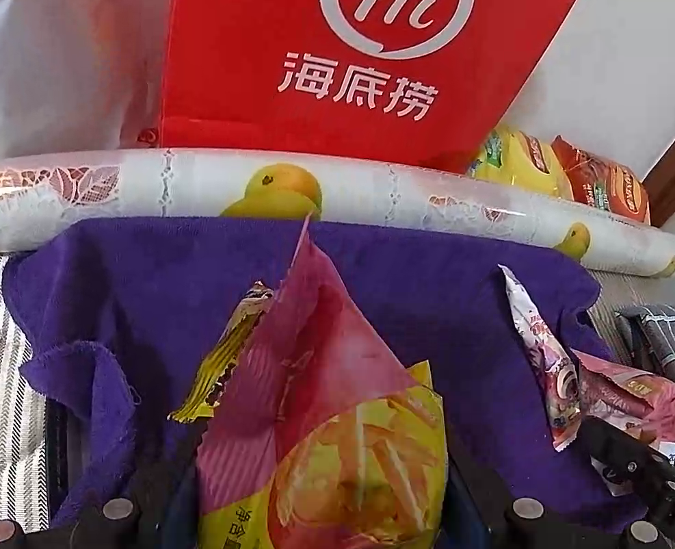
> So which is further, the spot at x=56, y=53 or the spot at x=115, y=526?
It would be the spot at x=56, y=53.
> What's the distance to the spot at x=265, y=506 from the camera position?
It's 0.077m away.
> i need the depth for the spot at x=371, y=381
0.091m, roughly.
